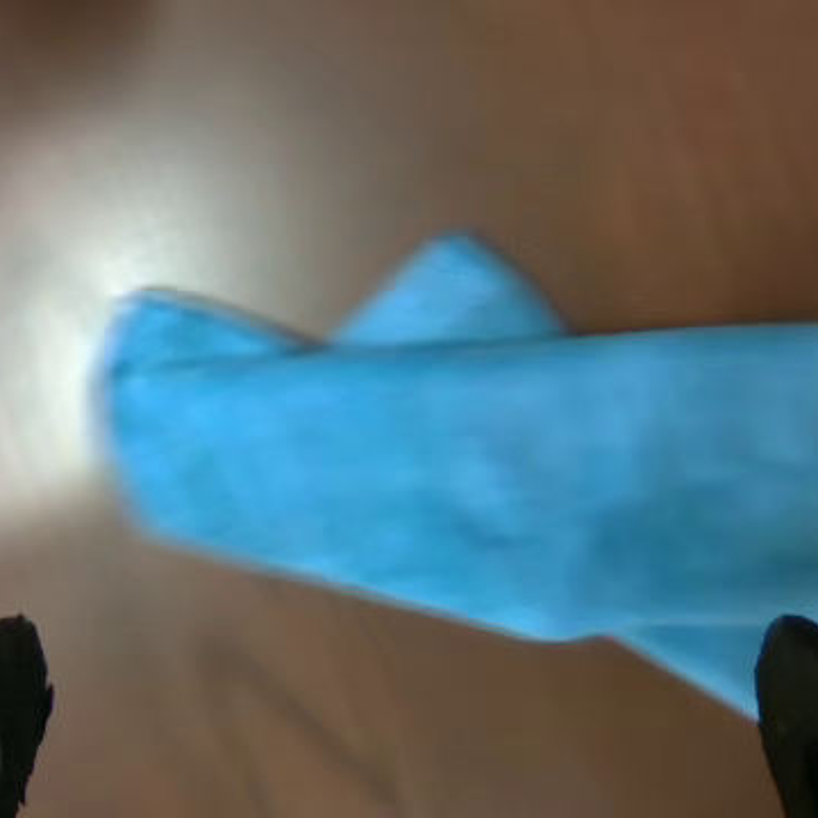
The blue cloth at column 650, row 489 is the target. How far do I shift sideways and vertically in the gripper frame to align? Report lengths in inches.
It's 3.9 inches right and 3.0 inches down.
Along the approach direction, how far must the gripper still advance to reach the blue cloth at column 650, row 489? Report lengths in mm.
174 millimeters or so.
